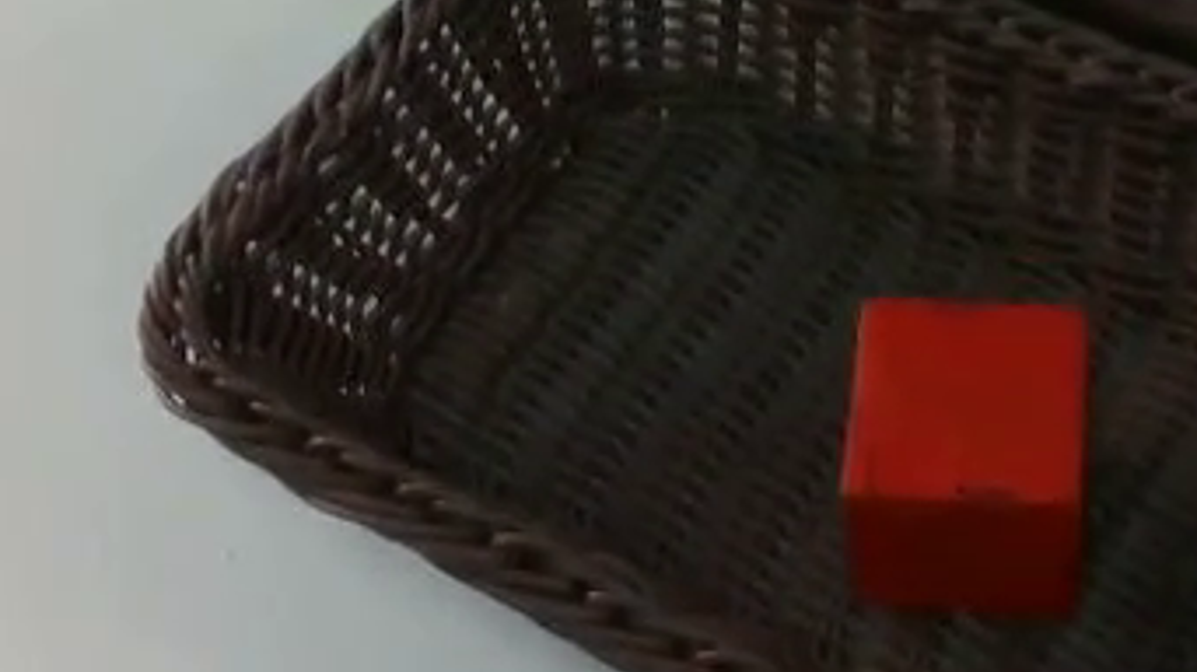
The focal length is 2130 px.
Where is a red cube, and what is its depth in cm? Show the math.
Position in the image: (967, 456)
Endpoints: (959, 609), (967, 301)
Apparent span = sqrt((967 - 959)**2 + (609 - 301)**2) = 308 px
Physical span ~ 6.7 cm
Depth = focal length * physical span / apparent span = 2130 * 6.7 / 308 = 46.3 cm
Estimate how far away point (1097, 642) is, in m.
0.464
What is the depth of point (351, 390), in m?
0.508
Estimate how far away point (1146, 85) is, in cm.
49.1
